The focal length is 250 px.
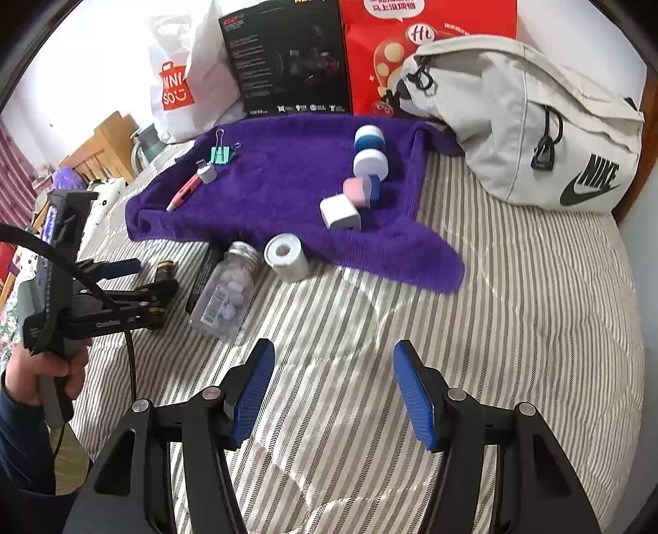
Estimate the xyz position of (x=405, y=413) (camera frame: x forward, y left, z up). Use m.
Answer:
(0.147, -0.047, -0.089)

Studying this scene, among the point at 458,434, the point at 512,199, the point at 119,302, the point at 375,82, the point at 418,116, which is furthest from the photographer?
the point at 418,116

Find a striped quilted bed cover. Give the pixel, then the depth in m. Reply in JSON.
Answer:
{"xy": [514, 329], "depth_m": 0.162}

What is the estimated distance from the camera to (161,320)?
0.20m

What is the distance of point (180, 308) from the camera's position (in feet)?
0.69

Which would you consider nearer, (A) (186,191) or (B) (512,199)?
(B) (512,199)

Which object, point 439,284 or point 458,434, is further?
point 439,284

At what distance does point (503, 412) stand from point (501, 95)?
24.0 centimetres

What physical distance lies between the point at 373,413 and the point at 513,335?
12.4 centimetres

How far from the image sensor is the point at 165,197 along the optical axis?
0.912ft

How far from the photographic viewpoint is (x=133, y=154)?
421 mm

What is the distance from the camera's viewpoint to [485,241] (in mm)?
206

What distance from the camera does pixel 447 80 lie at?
17.8 centimetres

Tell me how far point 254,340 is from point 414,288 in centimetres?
13.1

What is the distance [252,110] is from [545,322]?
542 millimetres

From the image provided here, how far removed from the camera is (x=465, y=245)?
0.21 metres

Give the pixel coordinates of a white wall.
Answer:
(103,54)

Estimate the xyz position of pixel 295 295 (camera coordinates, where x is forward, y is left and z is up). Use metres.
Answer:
(0.202, 0.032, -0.014)

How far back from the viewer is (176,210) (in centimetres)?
28.0
